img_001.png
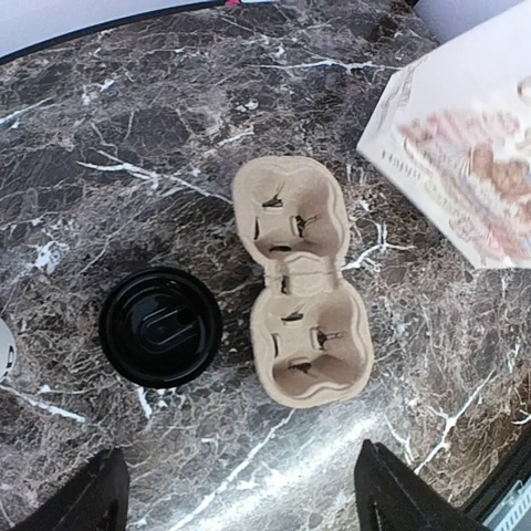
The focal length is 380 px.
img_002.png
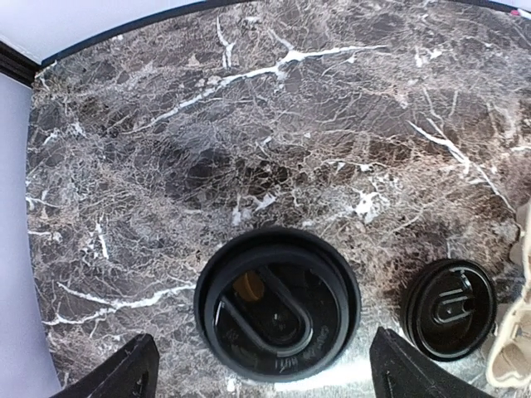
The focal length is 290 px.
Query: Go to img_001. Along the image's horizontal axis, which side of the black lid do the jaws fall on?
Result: Right.
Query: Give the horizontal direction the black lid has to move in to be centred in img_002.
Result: Left.
